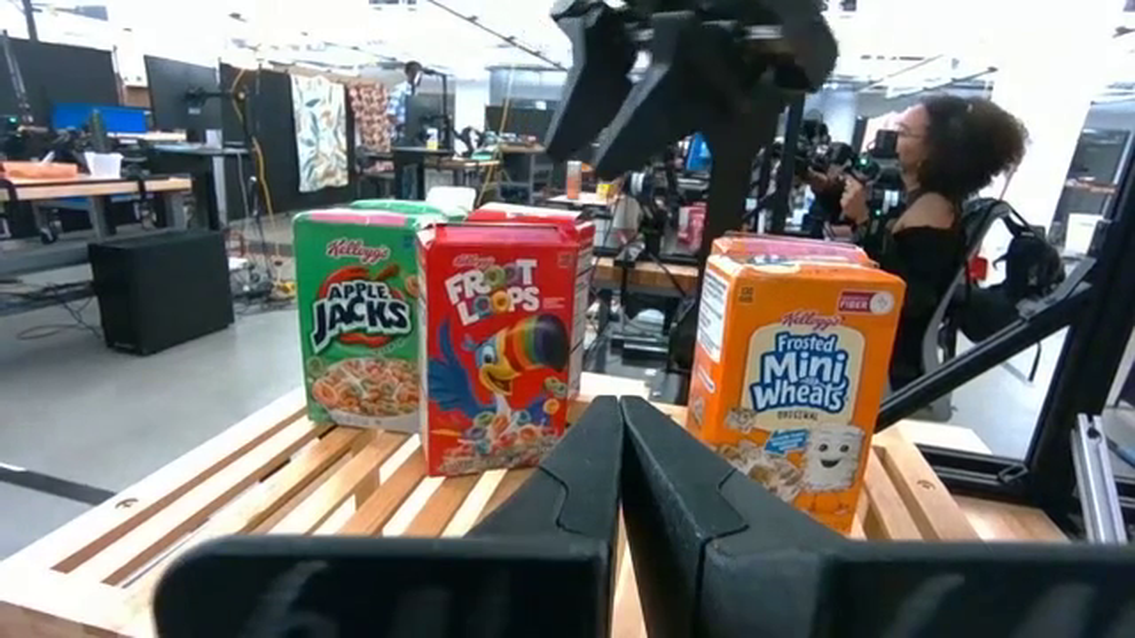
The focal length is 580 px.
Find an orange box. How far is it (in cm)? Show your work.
Pixel: (793, 380)
Edges: (692, 364), (883, 394)
Span in the image = √((883 - 692)² + (394 - 364)²) = 193 px
True span ≈ 8.2 cm
Depth = focal length × true span / span in the image = 580 × 8.2 / 193 = 24.6 cm
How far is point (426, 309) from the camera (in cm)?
27.4
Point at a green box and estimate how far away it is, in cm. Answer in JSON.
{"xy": [359, 316], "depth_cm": 31.8}
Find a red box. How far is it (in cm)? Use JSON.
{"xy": [516, 342], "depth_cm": 28.7}
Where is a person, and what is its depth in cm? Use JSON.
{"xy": [940, 178], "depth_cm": 156.8}
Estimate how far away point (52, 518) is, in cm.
173.8
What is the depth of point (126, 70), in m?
3.704
